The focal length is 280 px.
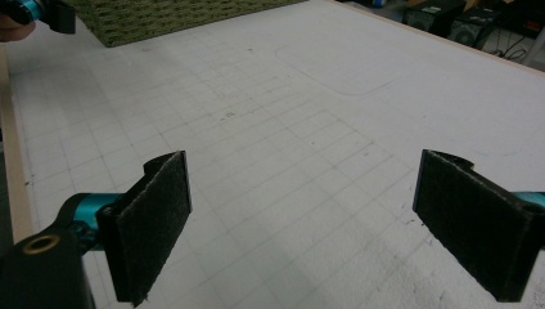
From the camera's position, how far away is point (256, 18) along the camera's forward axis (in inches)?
17.90

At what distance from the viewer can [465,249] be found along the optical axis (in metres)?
0.077

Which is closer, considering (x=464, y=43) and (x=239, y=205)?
(x=239, y=205)

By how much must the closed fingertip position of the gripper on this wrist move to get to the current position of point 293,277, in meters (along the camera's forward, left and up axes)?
(0.042, -0.003, -0.062)

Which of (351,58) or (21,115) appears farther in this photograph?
(351,58)

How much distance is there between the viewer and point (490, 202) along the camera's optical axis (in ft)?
0.223

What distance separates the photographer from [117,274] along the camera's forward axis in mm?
64

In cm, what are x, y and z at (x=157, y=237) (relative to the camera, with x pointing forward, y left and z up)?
(7.7, 3.2, -2.3)

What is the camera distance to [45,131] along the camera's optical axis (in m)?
0.242

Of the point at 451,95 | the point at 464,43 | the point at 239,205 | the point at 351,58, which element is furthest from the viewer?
the point at 464,43

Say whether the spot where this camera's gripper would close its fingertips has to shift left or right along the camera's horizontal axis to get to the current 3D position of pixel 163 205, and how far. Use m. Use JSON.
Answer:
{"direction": "left", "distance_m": 0.041}

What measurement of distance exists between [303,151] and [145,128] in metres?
0.141

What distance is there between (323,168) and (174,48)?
0.896ft

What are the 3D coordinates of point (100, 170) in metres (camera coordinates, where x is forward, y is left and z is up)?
(0.210, 0.130, -0.013)

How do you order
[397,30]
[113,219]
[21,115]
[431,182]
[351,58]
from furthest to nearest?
[397,30]
[351,58]
[21,115]
[431,182]
[113,219]

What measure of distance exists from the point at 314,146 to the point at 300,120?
37mm

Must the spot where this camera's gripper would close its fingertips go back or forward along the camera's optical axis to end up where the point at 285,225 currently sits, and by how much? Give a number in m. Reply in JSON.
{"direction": "forward", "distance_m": 0.066}

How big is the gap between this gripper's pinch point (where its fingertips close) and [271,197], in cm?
8.6

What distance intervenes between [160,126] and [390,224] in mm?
202

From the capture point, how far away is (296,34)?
409mm

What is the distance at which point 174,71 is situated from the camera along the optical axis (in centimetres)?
32.2

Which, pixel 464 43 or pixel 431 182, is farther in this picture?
pixel 464 43

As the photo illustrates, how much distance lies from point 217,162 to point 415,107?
201 millimetres

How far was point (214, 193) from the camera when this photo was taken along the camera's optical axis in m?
0.196

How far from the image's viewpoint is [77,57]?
34.6 cm

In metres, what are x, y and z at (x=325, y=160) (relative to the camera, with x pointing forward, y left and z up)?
(0.221, -0.042, -0.005)

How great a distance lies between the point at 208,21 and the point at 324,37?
0.584 feet
